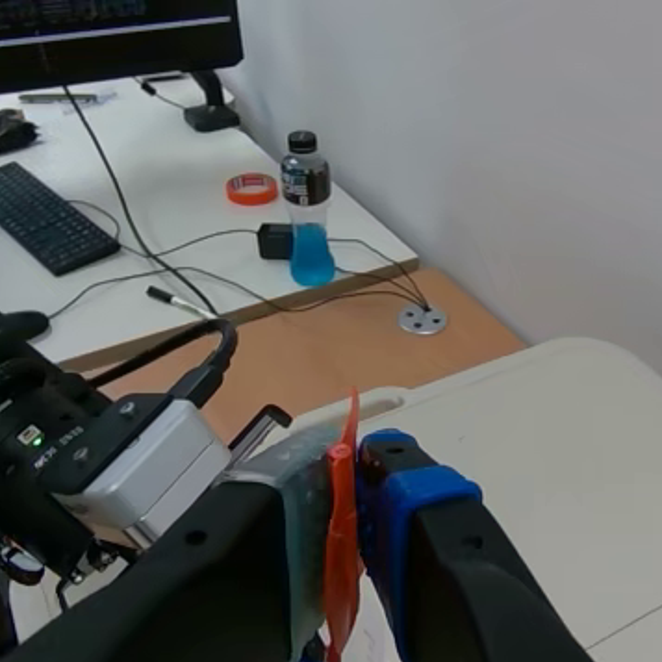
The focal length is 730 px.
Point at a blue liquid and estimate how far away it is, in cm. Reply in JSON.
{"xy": [314, 269], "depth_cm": 112.0}
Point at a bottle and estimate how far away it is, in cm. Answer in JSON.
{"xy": [306, 171], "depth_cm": 99.7}
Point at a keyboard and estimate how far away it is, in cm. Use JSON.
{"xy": [30, 212], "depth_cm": 122.7}
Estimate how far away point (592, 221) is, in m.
0.854
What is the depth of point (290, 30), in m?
1.311
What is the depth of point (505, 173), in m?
0.955
